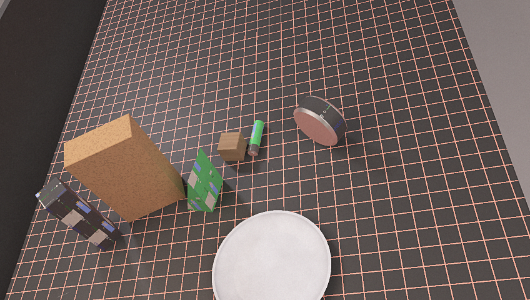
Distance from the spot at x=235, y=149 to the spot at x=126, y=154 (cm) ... 18.0
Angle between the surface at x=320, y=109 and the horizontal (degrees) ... 18
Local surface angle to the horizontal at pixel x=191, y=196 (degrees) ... 90
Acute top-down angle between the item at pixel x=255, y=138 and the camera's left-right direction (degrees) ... 80
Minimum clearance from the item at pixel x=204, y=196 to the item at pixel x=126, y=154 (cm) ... 1.2
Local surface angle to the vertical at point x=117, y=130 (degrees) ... 90
